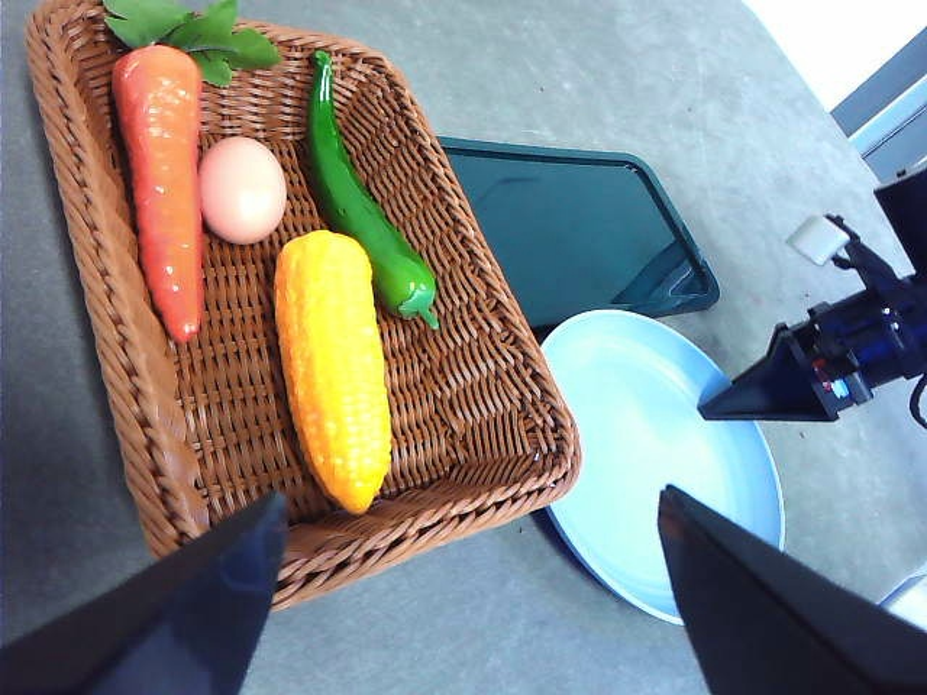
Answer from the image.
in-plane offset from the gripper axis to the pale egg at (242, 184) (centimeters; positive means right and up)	(-11, 3)
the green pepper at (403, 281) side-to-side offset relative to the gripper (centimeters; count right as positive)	-4
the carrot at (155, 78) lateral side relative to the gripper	left
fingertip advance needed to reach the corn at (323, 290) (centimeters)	19
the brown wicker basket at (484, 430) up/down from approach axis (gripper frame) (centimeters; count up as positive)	-9
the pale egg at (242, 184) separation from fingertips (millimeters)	256
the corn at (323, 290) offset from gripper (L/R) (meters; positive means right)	-0.07
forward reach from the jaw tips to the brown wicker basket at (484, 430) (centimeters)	21
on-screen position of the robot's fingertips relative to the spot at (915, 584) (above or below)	above
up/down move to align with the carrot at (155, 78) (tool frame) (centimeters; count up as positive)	8
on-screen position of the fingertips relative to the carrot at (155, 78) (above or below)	below
